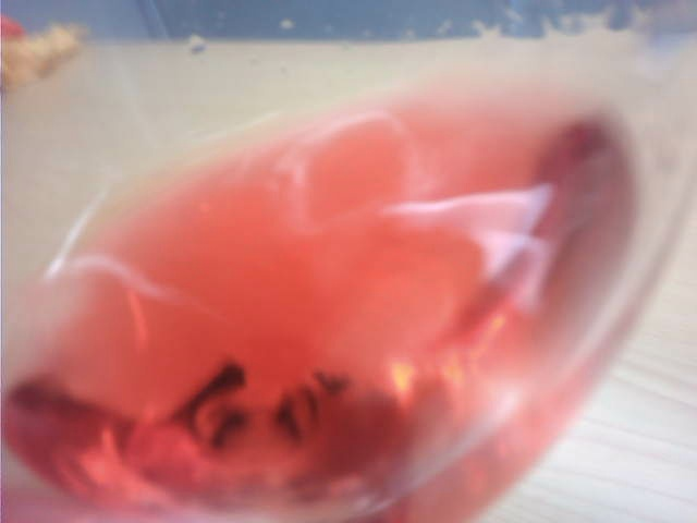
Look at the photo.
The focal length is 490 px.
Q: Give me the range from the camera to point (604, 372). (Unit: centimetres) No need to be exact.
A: 24 cm.
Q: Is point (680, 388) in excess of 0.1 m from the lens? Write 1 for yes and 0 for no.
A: 1
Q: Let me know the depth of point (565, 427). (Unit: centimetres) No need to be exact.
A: 22 cm.
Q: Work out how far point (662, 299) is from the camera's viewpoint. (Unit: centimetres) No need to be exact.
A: 26 cm.
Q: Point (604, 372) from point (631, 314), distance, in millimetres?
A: 40 mm.
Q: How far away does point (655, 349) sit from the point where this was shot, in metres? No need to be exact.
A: 0.24 m.
